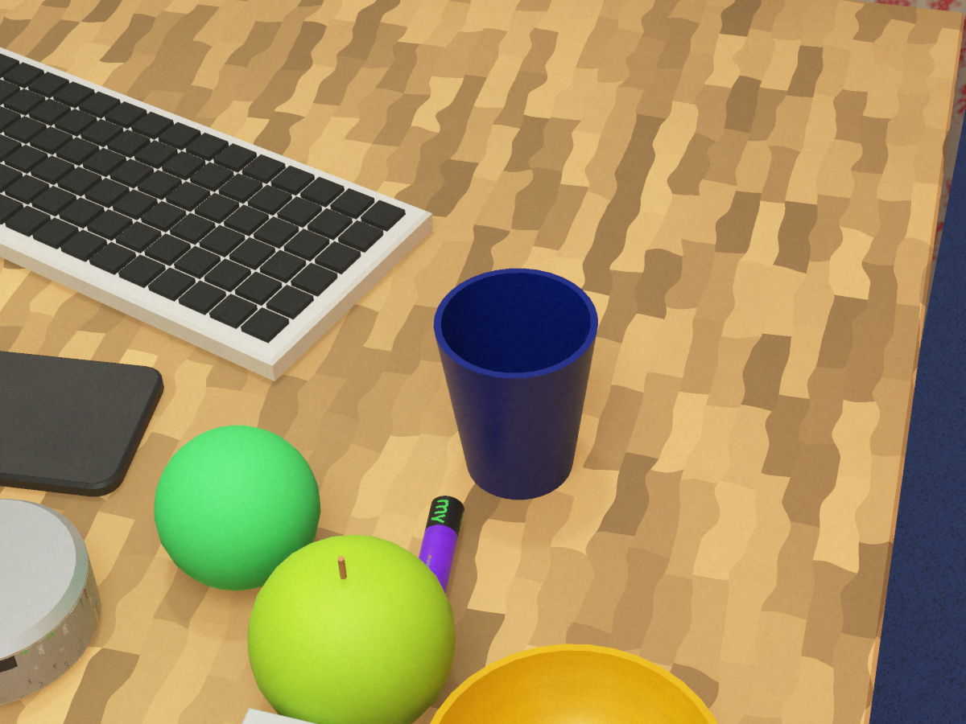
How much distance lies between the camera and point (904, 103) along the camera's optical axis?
3.099 ft

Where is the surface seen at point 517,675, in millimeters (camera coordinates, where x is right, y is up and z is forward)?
(13, -117, 646)

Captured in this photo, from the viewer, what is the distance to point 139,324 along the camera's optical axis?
83.4cm

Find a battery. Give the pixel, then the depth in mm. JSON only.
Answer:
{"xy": [442, 536], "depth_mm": 710}

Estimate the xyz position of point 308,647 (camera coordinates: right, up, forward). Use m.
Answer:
(-0.062, -0.101, 0.611)

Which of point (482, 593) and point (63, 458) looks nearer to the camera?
point (482, 593)

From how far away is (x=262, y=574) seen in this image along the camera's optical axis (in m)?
0.682

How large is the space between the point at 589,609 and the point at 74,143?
15.78 inches

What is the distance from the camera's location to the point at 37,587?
26.42 inches

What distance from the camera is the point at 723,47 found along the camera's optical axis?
991 mm

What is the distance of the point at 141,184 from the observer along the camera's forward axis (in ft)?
2.910

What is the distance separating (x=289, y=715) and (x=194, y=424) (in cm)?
19.6

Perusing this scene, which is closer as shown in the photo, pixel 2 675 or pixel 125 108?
pixel 2 675

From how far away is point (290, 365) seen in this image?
805 mm

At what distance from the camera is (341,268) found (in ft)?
2.733

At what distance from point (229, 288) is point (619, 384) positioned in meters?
0.192

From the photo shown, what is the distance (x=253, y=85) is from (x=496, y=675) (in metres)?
0.454

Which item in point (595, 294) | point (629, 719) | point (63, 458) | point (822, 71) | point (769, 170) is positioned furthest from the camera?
point (822, 71)
